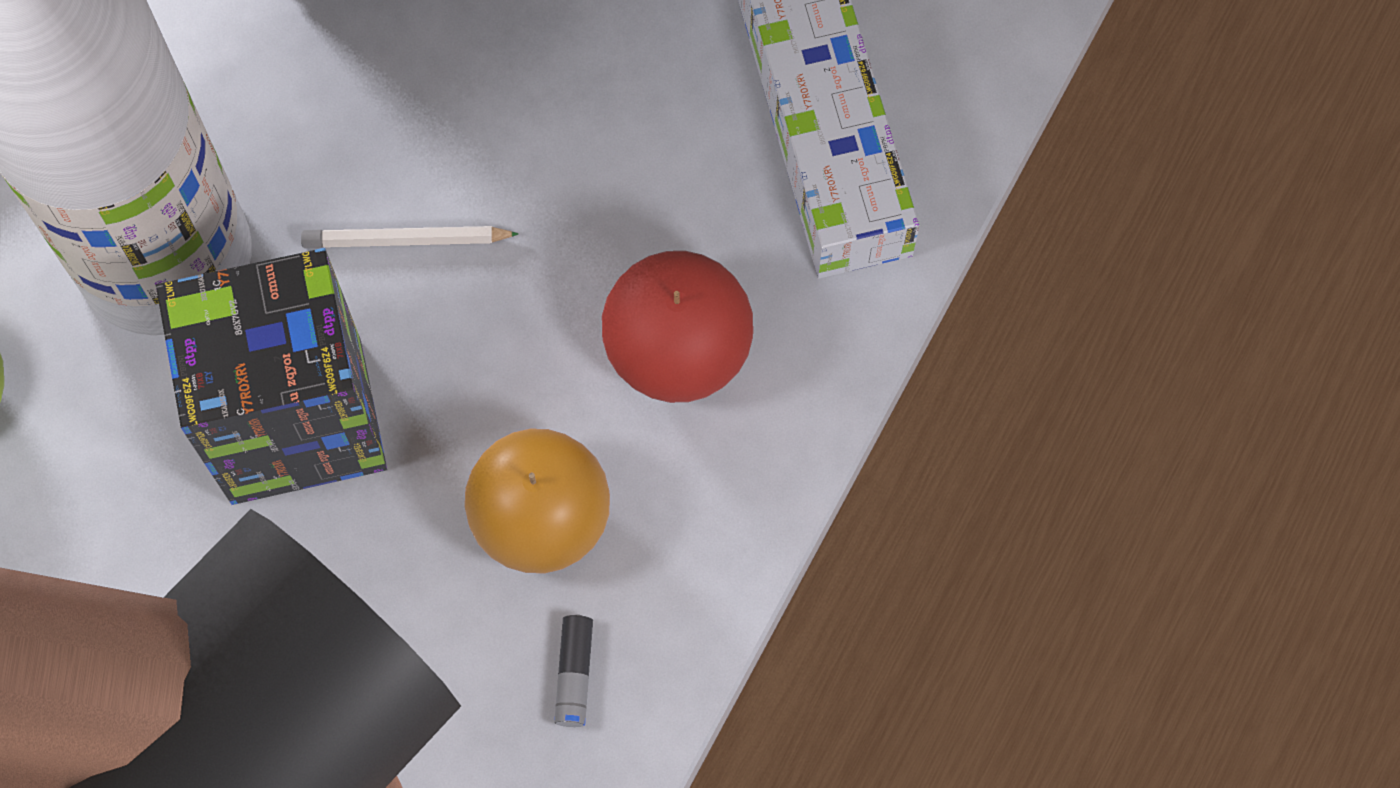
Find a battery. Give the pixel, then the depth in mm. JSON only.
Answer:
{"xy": [573, 671], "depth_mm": 1105}

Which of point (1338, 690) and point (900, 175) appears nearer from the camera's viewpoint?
point (900, 175)

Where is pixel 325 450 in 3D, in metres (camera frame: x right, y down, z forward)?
(-0.172, 0.026, 1.103)

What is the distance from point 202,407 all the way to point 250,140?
0.22 m

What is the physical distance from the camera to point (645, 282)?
1.11 m

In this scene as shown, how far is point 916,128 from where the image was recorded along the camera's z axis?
120.9 cm

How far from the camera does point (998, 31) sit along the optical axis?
1227mm

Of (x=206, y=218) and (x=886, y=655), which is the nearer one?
(x=206, y=218)

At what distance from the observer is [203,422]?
1.03m

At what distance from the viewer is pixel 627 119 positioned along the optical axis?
1.21 meters

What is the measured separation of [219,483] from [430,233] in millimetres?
166

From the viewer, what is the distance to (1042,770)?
6.448 ft

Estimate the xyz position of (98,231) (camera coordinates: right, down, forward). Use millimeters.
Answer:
(-263, -71, 1049)

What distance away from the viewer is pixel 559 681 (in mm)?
1106

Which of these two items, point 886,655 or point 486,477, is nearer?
point 486,477

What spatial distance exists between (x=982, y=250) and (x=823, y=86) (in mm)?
962

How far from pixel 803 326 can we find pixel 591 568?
159 mm

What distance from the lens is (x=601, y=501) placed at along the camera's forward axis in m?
1.10
